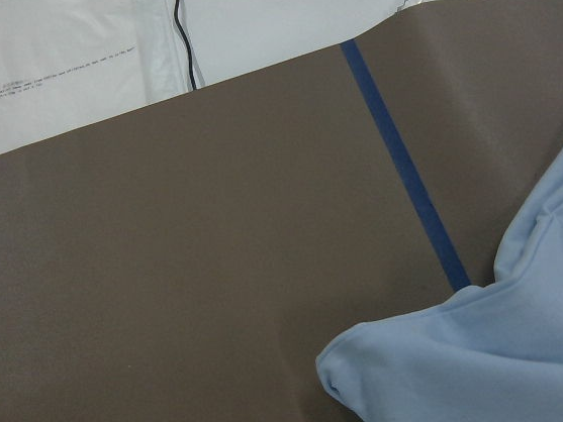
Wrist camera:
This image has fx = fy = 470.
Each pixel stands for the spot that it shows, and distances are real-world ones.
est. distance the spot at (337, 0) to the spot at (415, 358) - 37 cm
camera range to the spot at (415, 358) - 24 cm
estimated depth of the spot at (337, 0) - 47 cm
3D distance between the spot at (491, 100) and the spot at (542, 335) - 14 cm
